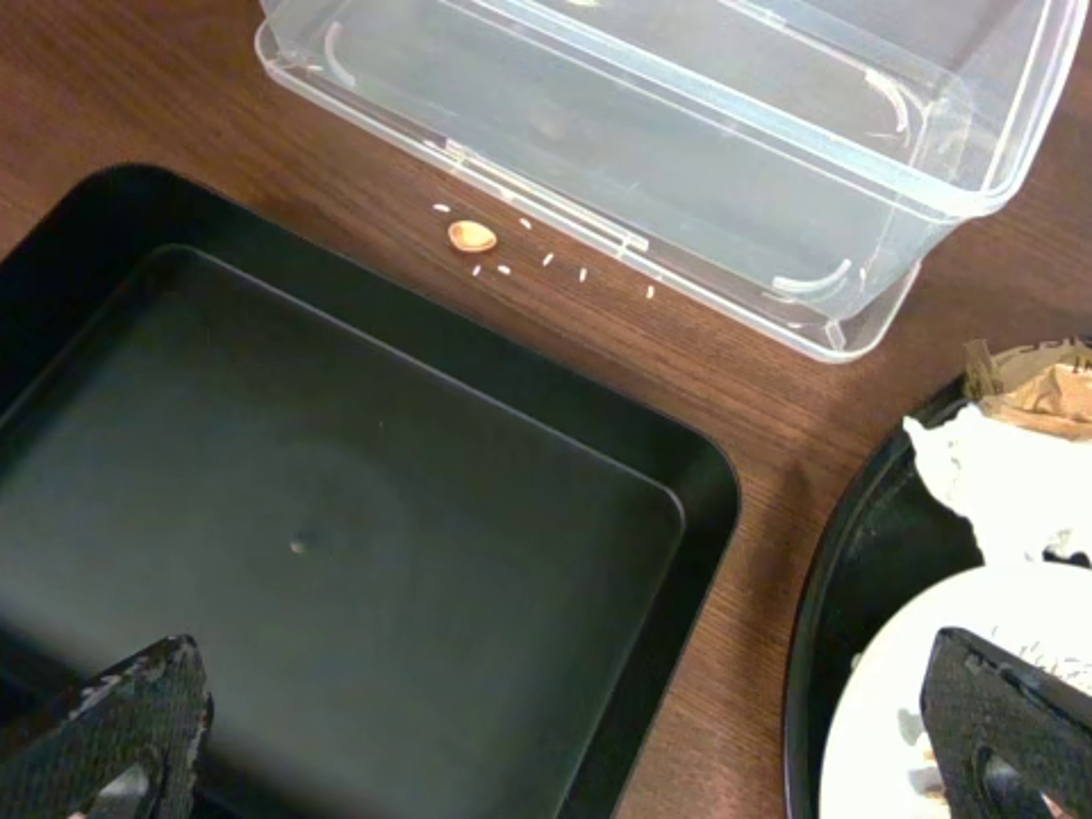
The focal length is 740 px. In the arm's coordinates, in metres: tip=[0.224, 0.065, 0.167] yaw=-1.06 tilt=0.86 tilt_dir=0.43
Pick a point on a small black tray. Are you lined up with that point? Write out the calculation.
Small black tray: at (897, 542)
Going straight down, the gripper lands at: (522, 702)
Offset right in the picture ~ 0.146 m
Offset up in the picture ~ 0.060 m
Picture right, in the arm's axes = (cos(yaw), sin(yaw)) = (cos(-1.06), sin(-1.06)) = (0.489, -0.872)
Picture up, in the arm's axes = (-sin(yaw), cos(yaw)) = (0.872, 0.489)
Move = offset right * picture right + offset up * picture up = 0.146 * (0.489, -0.872) + 0.060 * (0.872, 0.489) = (0.124, -0.098) m
Goal = tip + move = (0.224, 0.065) + (0.124, -0.098) = (0.348, -0.033) m
Length of the move = sqrt(0.124**2 + (-0.098)**2) = 0.158 m
Lined up (within 0.02 m)? 0.158 >= 0.02, so no
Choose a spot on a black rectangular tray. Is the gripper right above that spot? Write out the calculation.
Black rectangular tray: at (199, 442)
Going straight down, the gripper lands at: (522, 702)
Offset right in the picture ~ -0.126 m
Offset up in the picture ~ 0.091 m
Picture right, in the arm's axes = (cos(yaw), sin(yaw)) = (cos(-1.06), sin(-1.06)) = (0.489, -0.872)
Picture up, in the arm's axes = (-sin(yaw), cos(yaw)) = (0.872, 0.489)
Move = offset right * picture right + offset up * picture up = -0.126 * (0.489, -0.872) + 0.091 * (0.872, 0.489) = (0.018, 0.154) m
Goal = tip + move = (0.224, 0.065) + (0.018, 0.154) = (0.242, 0.219) m
Length of the move = sqrt(0.018**2 + 0.154**2) = 0.155 m
Lined up (within 0.02 m)? 0.155 >= 0.02, so no
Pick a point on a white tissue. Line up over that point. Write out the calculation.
White tissue: at (1059, 497)
Going straight down, the gripper lands at: (522, 702)
Offset right in the picture ~ 0.196 m
Offset up in the picture ~ 0.072 m
Picture right, in the arm's axes = (cos(yaw), sin(yaw)) = (cos(-1.06), sin(-1.06)) = (0.489, -0.872)
Picture up, in the arm's axes = (-sin(yaw), cos(yaw)) = (0.872, 0.489)
Move = offset right * picture right + offset up * picture up = 0.196 * (0.489, -0.872) + 0.072 * (0.872, 0.489) = (0.159, -0.136) m
Goal = tip + move = (0.224, 0.065) + (0.159, -0.136) = (0.383, -0.071) m
Length of the move = sqrt(0.159**2 + (-0.136)**2) = 0.209 m
Lined up before the move (within 0.02 m)? 0.209 >= 0.02, so no
